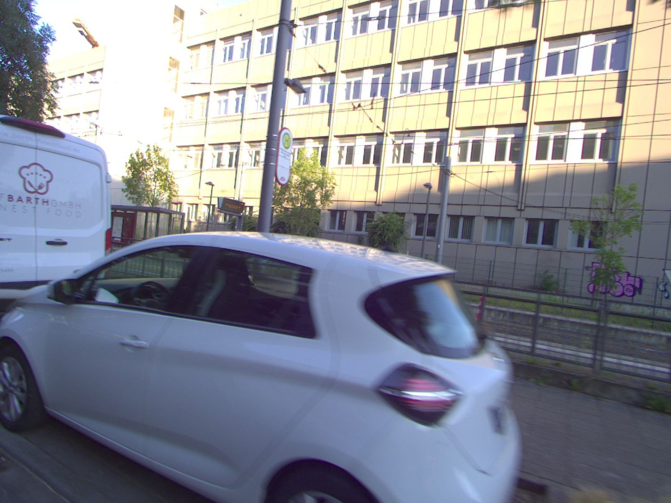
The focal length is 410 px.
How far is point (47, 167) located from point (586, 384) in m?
6.94

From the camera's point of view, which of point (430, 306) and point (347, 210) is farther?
point (347, 210)

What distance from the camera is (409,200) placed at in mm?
27638

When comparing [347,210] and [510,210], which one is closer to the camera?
[510,210]

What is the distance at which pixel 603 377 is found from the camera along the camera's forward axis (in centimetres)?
538

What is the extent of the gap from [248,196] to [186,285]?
33.1 metres

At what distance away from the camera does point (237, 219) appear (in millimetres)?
26010

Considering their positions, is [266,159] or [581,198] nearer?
[266,159]

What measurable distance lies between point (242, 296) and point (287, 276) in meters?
0.40

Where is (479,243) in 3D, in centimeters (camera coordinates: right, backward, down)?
(858, -2538, -46)

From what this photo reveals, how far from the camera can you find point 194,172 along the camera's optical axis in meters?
38.1

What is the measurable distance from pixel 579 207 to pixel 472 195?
18.2 feet

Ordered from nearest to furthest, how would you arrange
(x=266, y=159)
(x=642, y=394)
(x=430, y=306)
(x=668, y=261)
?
(x=430, y=306) < (x=642, y=394) < (x=266, y=159) < (x=668, y=261)

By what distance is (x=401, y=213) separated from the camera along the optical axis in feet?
92.2

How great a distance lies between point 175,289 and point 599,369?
5349 millimetres

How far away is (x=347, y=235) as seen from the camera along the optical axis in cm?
2974

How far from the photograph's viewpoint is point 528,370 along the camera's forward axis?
5.65 m

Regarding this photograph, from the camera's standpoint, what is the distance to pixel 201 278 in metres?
2.36

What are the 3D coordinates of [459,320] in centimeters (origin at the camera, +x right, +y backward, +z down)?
(77, -263, 42)

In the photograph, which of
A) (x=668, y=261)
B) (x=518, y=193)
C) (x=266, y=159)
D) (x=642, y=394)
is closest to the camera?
(x=642, y=394)

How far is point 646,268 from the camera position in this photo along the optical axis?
2146cm

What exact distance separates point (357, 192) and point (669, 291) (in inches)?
709

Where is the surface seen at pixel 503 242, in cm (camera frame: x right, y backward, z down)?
(983, -2495, -47)
